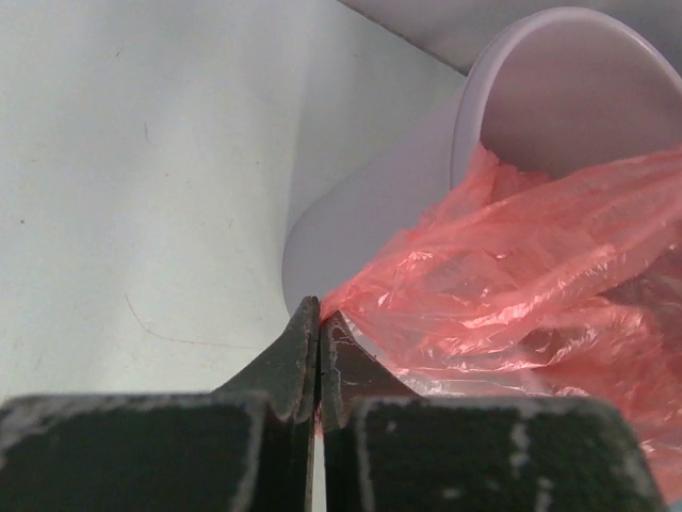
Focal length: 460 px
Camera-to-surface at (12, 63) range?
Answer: ~34.9 centimeters
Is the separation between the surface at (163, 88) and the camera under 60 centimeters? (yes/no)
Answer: yes
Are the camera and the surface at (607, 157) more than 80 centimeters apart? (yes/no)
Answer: no
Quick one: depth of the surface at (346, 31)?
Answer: ~51.4 centimeters
